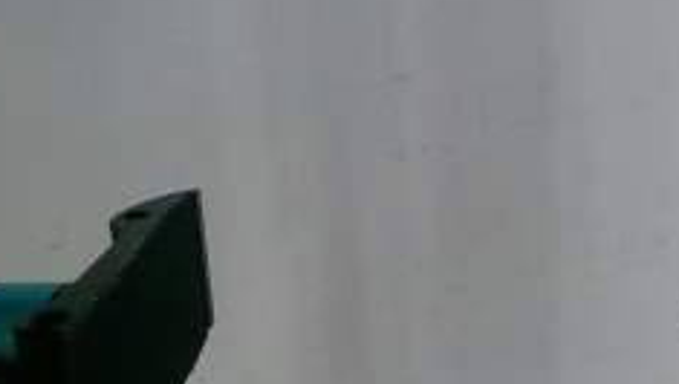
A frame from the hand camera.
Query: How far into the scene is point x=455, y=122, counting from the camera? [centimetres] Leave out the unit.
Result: 22.3
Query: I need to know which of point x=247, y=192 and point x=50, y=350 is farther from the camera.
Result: point x=247, y=192
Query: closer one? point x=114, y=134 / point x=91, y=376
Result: point x=91, y=376
